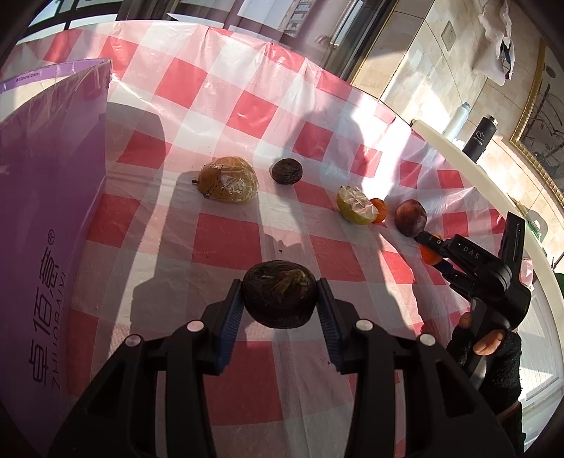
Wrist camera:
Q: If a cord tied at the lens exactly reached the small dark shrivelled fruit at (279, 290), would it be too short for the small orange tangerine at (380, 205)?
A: yes
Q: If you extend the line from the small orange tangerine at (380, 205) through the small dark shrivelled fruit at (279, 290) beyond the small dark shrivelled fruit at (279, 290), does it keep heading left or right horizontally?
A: left
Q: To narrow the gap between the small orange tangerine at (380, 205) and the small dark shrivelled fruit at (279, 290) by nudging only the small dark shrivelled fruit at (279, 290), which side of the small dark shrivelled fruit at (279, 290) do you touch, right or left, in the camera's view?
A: left
